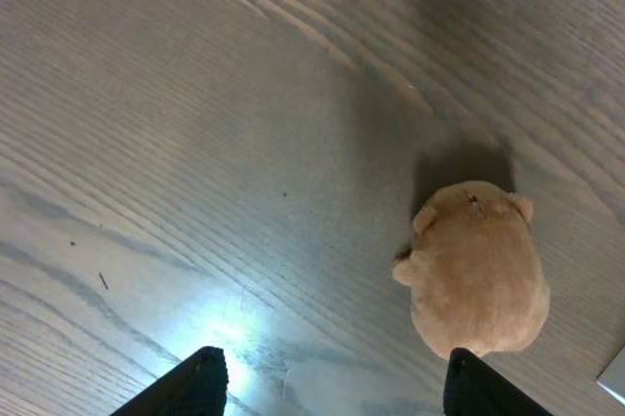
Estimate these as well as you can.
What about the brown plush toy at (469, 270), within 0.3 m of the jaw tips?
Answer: yep
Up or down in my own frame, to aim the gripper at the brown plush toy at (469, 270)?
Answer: down
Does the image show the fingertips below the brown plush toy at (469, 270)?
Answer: yep
